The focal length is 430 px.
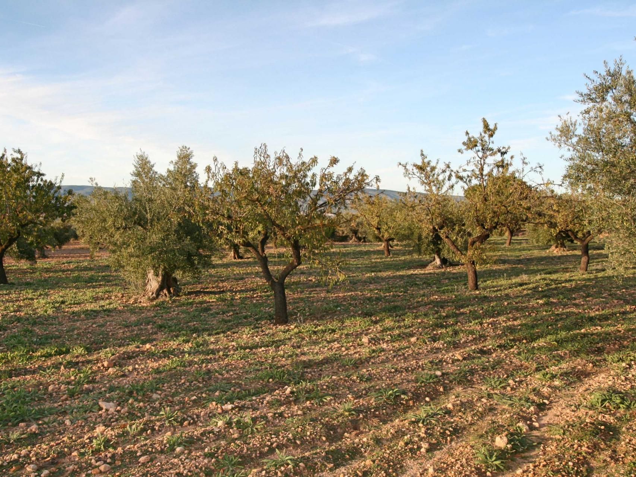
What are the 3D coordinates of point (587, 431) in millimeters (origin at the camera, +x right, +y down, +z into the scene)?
(4332, 3102, 7092)

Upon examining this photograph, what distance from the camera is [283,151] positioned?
14.3m

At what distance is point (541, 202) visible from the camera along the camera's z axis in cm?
2507

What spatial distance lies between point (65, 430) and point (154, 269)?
13.1 metres

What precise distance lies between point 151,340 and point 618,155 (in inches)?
539

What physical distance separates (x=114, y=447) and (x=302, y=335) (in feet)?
24.8

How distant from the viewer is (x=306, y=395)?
8715mm

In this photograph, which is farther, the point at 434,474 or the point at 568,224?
the point at 568,224

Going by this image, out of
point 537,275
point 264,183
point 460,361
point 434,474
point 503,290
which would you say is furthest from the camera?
point 537,275

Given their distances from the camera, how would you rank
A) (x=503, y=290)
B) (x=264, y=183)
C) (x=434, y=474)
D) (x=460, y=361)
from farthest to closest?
(x=503, y=290)
(x=264, y=183)
(x=460, y=361)
(x=434, y=474)

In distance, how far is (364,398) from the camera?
8.56m

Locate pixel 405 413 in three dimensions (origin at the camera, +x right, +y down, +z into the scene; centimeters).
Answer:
(159, 321, 794)

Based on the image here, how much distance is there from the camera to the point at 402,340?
12.9 m

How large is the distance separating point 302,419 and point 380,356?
13.8 feet

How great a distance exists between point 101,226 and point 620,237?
63.1ft

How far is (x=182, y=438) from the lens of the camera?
6962mm

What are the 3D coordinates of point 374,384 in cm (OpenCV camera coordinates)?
(121, 315, 931)

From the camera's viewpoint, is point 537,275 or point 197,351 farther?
point 537,275

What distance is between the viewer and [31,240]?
2318 cm

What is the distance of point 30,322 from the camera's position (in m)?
15.9

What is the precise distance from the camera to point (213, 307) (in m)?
18.9

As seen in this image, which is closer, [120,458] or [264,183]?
[120,458]

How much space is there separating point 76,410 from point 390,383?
20.7 ft
